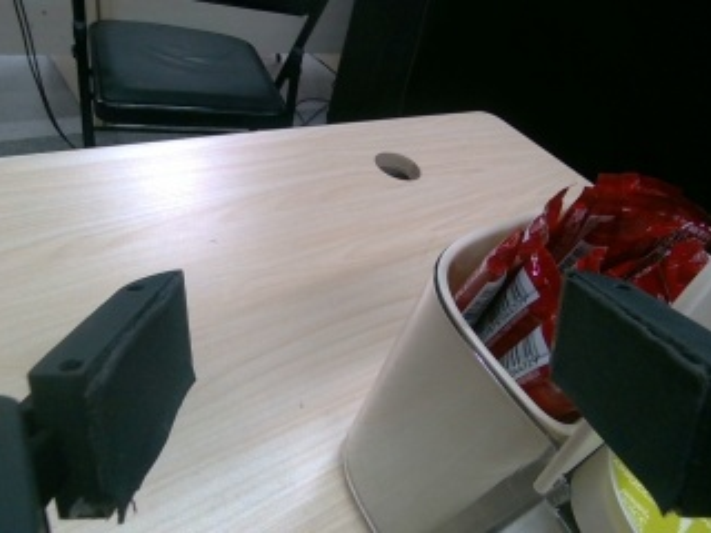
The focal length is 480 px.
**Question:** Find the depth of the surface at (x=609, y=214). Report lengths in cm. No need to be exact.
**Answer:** 21 centimeters.

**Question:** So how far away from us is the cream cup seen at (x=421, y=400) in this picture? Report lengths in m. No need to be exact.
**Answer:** 0.18 meters.

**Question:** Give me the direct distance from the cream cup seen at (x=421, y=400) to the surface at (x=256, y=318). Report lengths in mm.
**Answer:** 153 millimeters.

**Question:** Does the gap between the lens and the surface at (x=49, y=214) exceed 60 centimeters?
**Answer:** Nope.

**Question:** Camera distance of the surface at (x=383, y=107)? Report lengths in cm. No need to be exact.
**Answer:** 153 centimeters.

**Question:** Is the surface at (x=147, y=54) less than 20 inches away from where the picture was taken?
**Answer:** Nope.

